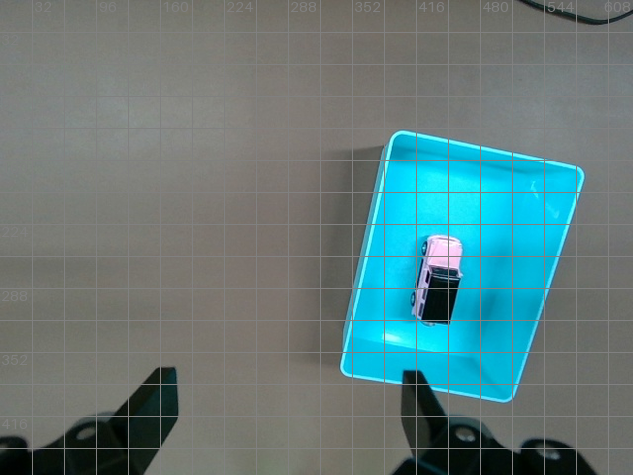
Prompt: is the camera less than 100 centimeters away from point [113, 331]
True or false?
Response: true

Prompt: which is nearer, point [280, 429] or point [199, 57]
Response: point [199, 57]

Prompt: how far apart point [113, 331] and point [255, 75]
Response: 44.5 centimeters

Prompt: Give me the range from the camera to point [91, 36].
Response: 51.9 centimeters

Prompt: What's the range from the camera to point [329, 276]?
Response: 58.3 centimeters

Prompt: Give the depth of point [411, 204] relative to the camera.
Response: 56.1 centimeters

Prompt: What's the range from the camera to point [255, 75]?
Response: 52.9 centimeters

